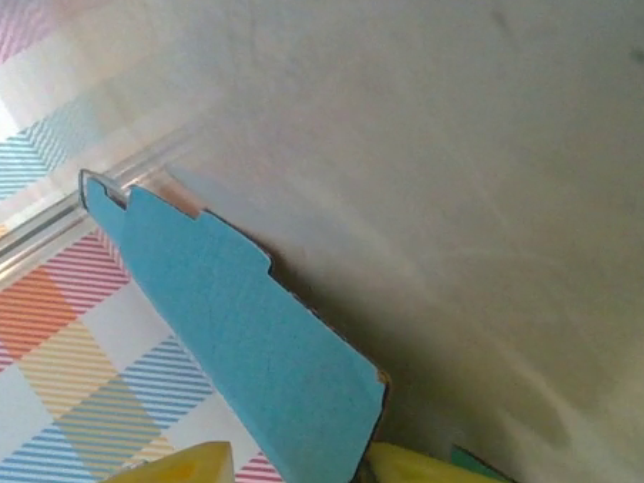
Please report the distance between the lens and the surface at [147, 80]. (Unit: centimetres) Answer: Close to 11.7 centimetres.
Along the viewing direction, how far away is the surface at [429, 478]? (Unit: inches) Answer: That's 3.0 inches.
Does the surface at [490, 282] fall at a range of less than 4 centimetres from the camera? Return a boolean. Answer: false
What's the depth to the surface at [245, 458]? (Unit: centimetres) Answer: It's about 62.3 centimetres away.
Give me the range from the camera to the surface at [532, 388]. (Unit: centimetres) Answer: Maybe 6.9 centimetres.
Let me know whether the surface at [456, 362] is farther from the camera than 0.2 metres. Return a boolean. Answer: false
